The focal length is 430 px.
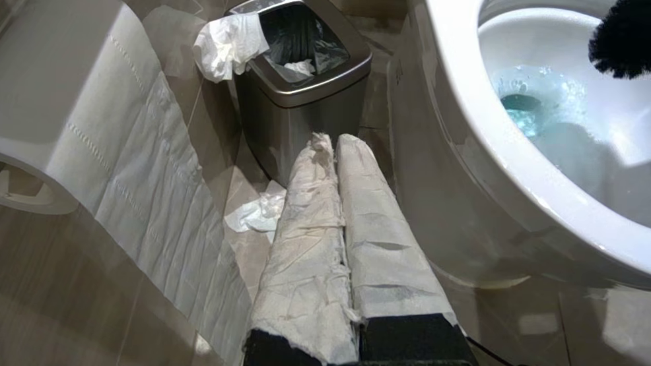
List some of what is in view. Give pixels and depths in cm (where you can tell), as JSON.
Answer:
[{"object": "blue-tinted water", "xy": [529, 111]}, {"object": "toilet paper roll", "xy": [35, 97], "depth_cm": 16.8}]

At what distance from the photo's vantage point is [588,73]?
0.65m

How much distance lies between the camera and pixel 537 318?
31.08 inches

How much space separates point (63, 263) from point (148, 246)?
11.7 cm

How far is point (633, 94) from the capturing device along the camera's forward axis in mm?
606

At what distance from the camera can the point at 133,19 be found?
0.698ft

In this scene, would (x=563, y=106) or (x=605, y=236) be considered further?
(x=563, y=106)

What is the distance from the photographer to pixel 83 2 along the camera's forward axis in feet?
0.64

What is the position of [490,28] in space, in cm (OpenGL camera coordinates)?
(22.6, 21.6, -60.6)

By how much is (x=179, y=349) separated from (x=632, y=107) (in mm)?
722

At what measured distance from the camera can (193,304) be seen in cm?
36.7

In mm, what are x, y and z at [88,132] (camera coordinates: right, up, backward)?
(-108, 23, -185)

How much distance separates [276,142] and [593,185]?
453mm

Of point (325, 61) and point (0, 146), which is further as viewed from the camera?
point (325, 61)

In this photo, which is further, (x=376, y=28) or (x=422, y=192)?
(x=376, y=28)

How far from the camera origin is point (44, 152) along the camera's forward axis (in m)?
0.16

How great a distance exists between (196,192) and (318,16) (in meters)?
0.46

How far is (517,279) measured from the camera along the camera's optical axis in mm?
782
